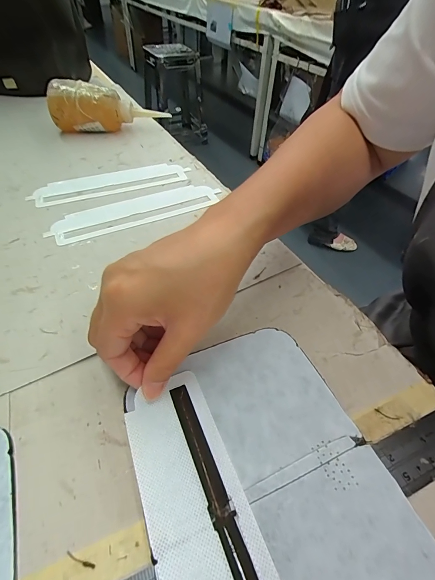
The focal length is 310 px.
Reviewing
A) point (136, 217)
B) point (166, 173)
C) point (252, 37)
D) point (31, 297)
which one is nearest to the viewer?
point (31, 297)

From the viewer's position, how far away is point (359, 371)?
0.725ft

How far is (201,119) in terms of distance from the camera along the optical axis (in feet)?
6.325

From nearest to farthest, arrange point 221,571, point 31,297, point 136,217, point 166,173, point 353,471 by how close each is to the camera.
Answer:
point 221,571, point 353,471, point 31,297, point 136,217, point 166,173

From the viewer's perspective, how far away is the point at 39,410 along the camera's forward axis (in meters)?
0.203

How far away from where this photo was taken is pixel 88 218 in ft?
1.090

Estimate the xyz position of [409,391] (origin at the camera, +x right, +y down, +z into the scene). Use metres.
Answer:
(0.131, 0.069, 0.210)

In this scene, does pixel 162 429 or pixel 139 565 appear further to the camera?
pixel 162 429

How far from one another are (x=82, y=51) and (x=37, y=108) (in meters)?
0.167

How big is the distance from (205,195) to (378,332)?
0.233 m

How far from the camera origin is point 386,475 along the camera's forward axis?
0.176 metres

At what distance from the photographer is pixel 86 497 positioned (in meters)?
0.171

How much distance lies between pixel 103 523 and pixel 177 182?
1.116 feet

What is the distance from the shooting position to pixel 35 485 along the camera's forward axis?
0.174 meters

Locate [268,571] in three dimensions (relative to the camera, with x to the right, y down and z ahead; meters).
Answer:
(0.025, 0.137, 0.150)

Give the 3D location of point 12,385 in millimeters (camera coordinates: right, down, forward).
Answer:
(-139, 65, 211)

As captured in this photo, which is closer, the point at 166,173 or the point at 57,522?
the point at 57,522

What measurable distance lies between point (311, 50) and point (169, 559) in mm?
1759

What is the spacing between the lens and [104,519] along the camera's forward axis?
165mm

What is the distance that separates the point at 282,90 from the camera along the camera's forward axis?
5.066ft

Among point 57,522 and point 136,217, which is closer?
point 57,522

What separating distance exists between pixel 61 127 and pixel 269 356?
0.465 meters
